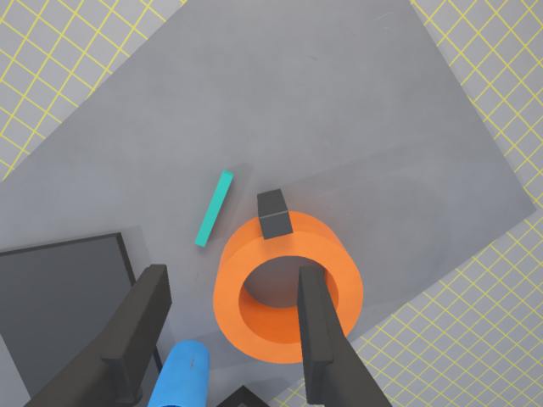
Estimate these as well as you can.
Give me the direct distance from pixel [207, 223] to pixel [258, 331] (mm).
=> 95
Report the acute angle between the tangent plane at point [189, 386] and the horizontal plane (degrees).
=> 89
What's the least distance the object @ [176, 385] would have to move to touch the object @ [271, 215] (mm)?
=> 138
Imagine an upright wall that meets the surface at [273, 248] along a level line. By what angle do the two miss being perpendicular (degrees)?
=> 0
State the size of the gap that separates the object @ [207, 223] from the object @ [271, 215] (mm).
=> 24
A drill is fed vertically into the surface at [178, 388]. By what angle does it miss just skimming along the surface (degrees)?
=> 1
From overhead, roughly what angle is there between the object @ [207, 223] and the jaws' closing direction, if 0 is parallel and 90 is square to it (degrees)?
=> 68
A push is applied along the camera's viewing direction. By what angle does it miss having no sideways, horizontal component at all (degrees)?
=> 16
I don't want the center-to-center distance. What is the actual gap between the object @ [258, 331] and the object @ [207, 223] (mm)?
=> 16
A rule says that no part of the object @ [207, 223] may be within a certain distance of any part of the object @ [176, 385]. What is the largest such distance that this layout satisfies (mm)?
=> 99
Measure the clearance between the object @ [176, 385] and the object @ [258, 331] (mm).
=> 46
